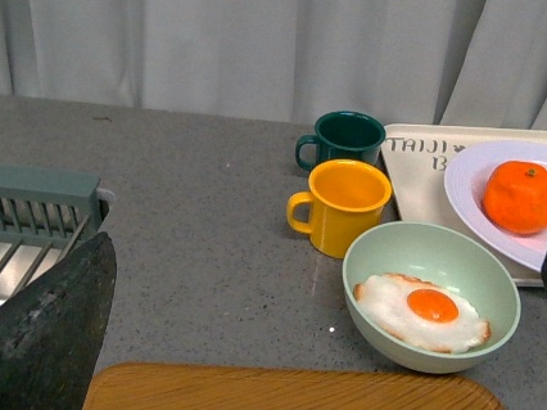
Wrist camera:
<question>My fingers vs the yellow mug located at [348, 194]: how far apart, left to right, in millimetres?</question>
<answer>Right 60 millimetres.</answer>
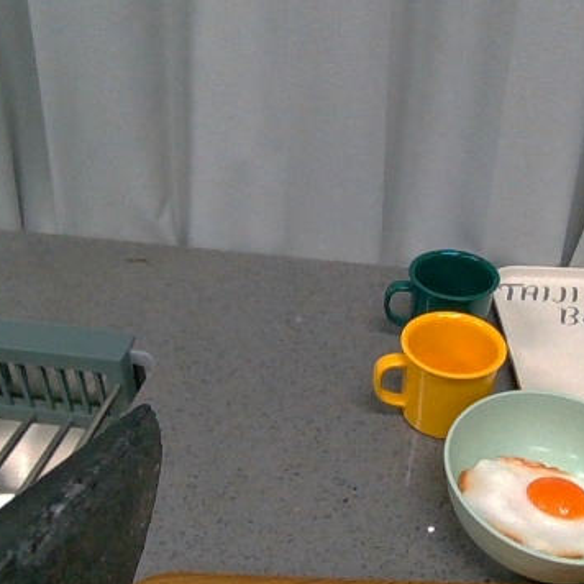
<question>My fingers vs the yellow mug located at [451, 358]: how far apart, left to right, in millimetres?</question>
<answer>Right 55 millimetres.</answer>
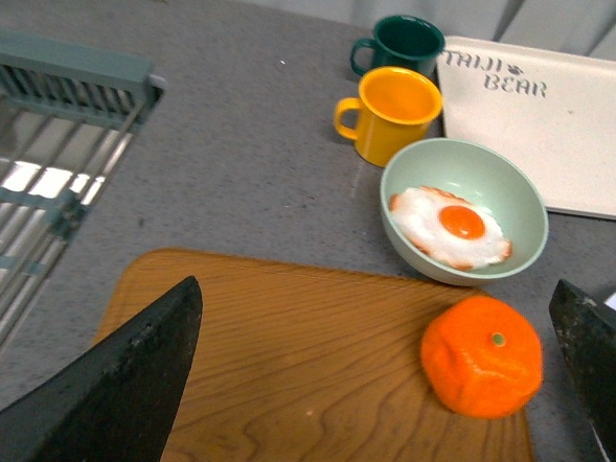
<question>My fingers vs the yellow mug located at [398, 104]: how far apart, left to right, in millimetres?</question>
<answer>Right 54 millimetres.</answer>
